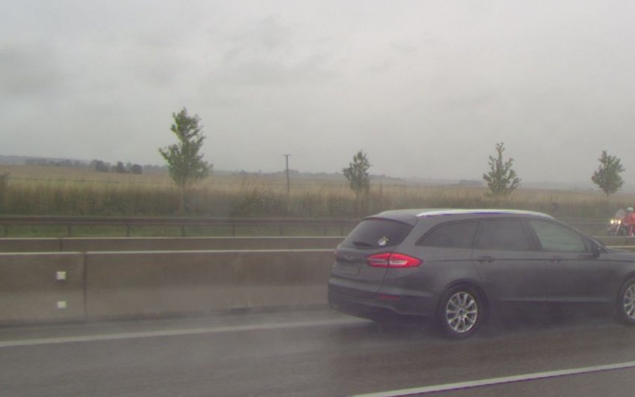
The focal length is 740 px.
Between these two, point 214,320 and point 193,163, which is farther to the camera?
point 193,163

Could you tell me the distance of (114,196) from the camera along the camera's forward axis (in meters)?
30.6

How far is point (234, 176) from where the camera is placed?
3390cm

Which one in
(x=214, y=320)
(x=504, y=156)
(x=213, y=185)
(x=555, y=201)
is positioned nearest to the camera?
(x=214, y=320)

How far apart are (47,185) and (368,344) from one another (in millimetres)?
24961

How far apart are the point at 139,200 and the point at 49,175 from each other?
356 cm

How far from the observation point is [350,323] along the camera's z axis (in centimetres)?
754

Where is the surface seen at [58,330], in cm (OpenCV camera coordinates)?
(-278, 137, 831)

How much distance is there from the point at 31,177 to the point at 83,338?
2387 centimetres

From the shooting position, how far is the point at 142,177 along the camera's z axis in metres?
32.0

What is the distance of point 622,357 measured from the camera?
6966mm

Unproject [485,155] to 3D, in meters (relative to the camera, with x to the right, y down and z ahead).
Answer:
(10.53, -2.56, 45.39)

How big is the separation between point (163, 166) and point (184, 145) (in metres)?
1.43

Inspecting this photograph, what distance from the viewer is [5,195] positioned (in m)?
29.0

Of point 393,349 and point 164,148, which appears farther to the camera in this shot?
point 164,148

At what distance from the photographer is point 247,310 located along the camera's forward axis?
7.26 meters

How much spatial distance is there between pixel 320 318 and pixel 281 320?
0.39 metres

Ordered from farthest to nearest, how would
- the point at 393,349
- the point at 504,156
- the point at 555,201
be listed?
the point at 504,156 > the point at 555,201 > the point at 393,349

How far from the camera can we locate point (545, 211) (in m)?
40.2

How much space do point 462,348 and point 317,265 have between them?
174cm

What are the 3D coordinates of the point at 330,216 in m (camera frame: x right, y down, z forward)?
(0.61, 0.71, 30.96)

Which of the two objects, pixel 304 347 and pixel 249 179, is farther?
pixel 249 179

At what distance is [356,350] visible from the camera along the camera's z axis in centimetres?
758
